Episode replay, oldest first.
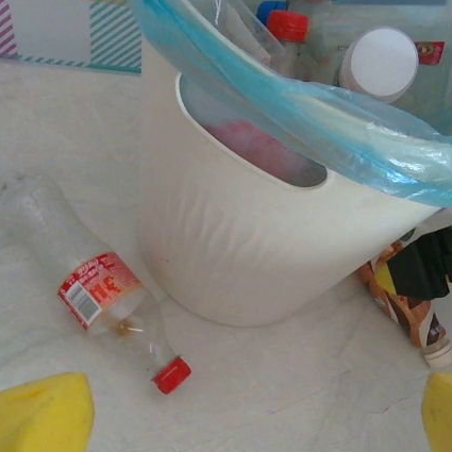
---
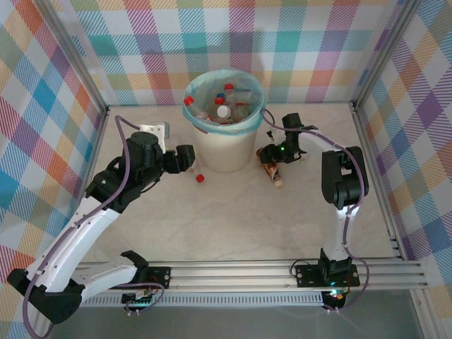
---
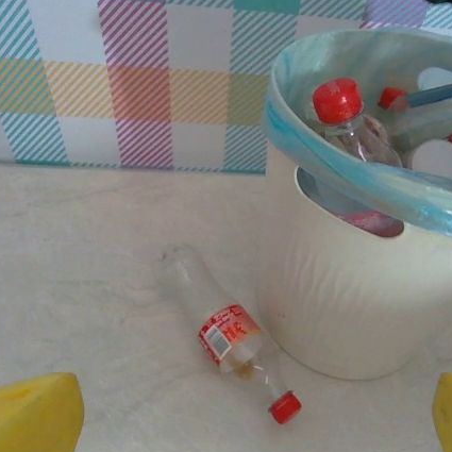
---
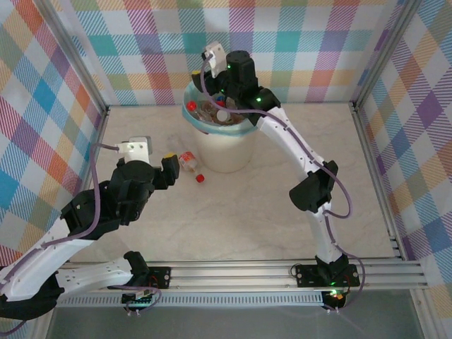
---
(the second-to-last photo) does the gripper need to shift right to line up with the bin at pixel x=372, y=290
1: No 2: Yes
2: Yes
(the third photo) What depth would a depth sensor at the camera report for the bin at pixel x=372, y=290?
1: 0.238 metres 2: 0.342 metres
2: 0.342 metres
